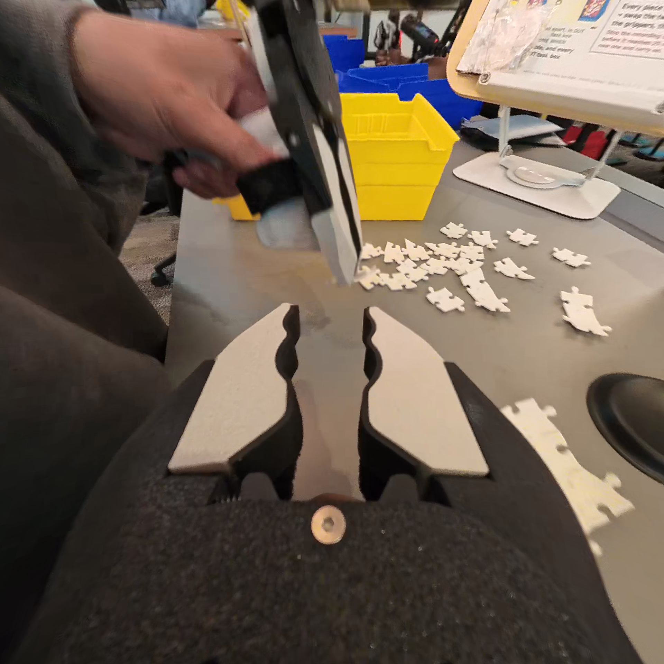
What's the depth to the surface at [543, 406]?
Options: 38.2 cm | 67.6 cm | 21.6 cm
21.6 cm
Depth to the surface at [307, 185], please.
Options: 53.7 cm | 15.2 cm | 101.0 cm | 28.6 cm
15.2 cm
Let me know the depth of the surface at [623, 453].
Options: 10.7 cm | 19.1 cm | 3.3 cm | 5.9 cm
19.1 cm
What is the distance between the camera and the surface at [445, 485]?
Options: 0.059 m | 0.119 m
0.059 m
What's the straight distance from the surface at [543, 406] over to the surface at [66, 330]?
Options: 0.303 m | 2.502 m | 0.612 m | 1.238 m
0.303 m
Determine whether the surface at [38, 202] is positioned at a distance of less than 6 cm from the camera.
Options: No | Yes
No
